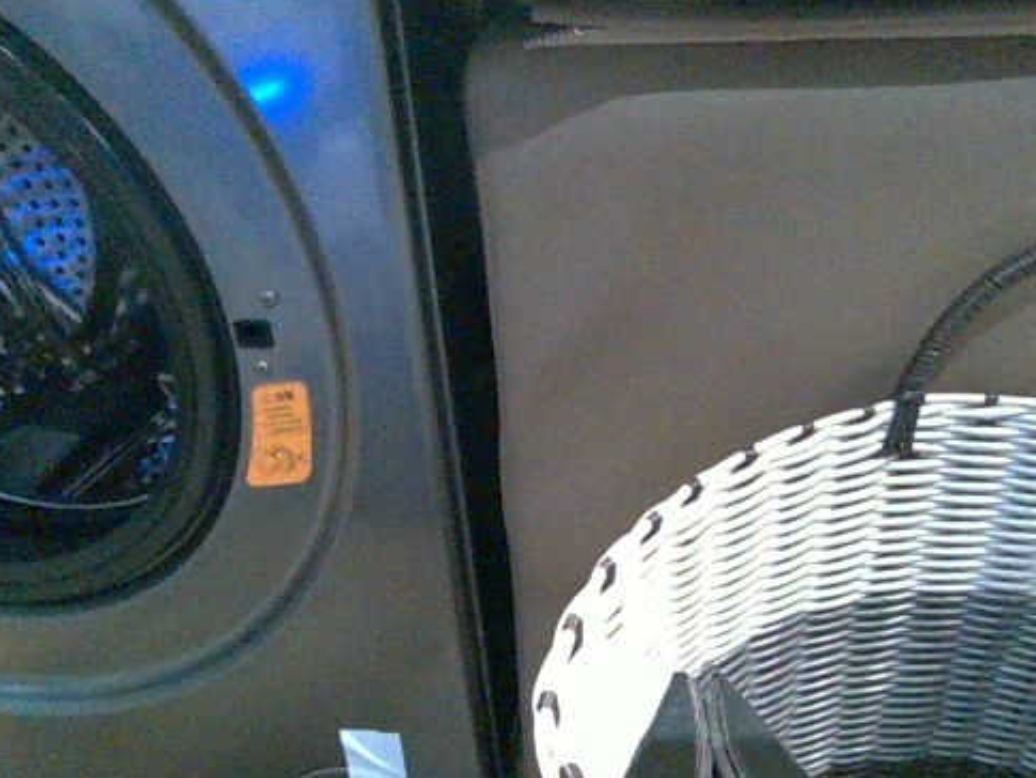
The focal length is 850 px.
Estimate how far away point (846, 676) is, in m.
0.486
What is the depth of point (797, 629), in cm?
44.8
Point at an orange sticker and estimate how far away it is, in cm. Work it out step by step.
Pixel: (283, 428)
Opposite edges: (253, 434), (310, 434)
Size in the image = 310 - 253 = 57 px
Actual size ≈ 3.2 cm
Distance from the camera = focal length × actual size / size in the image = 850 × 3.2 / 57 = 47.7 cm
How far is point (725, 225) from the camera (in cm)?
39.7
